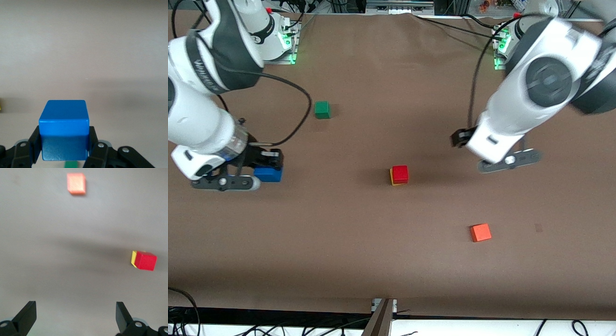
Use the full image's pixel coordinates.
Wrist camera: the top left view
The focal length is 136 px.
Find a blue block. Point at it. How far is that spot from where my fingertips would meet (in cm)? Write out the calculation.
Where the fingertips would meet: pixel (66, 133), depth ≈ 16.4 cm
Blue block: pixel (64, 131), depth ≈ 13.2 cm
Forward = object depth - fingertip depth = 13.2 - 16.4 = -3.2 cm
Right of the fingertips ≈ 0.0 cm
Down from the fingertips ≈ -1.4 cm
Straight-line distance = sqrt(forward^2 + right^2 + down^2) = sqrt((-3.2)^2 + 0.0^2 + (-1.4)^2) = 3.5 cm
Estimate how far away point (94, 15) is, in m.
0.435
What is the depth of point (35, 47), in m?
0.459
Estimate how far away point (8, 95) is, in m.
0.494
